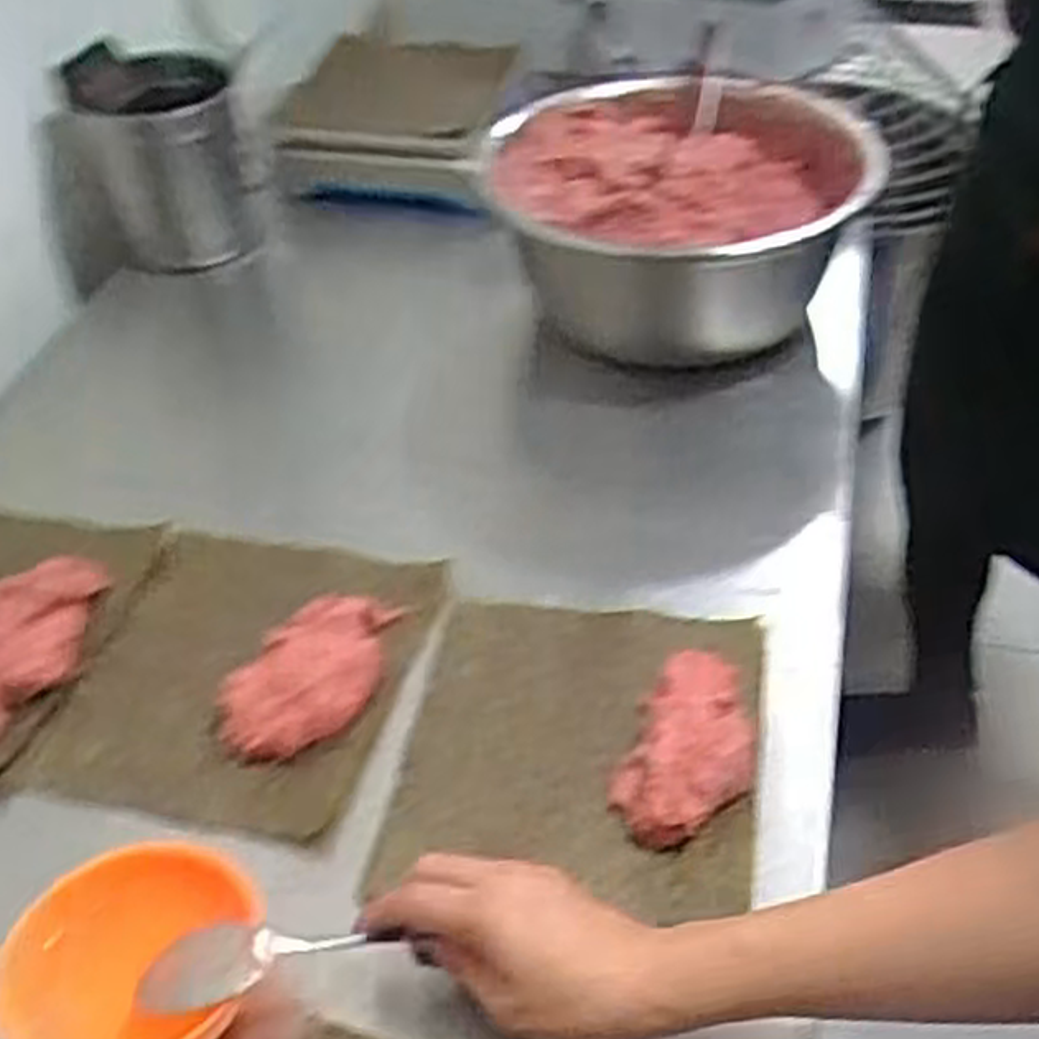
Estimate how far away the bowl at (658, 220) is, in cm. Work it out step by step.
Opposite edges: (479, 178), (888, 178)
Physical size ≈ 31.1 cm
Apparent size = 888 - 479 = 409 px
Focal length ≈ 1230 px
Distance from the camera = focal length * physical size / apparent size = 1230 * 31.1 / 409 = 93.5 cm
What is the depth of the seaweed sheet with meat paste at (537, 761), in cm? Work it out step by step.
Opposite edges: (376, 837), (755, 834)
Physical size ≈ 20.0 cm
Apparent size = sqrt((755 - 376)^2 + (837 - 834)^2) = 379 px
Distance from the camera = focal length * physical size / apparent size = 1230 * 20.0 / 379 = 64.9 cm
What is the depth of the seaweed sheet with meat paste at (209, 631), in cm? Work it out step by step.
Opposite edges: (17, 785), (442, 565)
Physical size ≈ 26.8 cm
Apparent size = sqrt((442 - 17)^2 + (785 - 565)^2) = 479 px
Distance from the camera = focal length * physical size / apparent size = 1230 * 26.8 / 479 = 68.8 cm
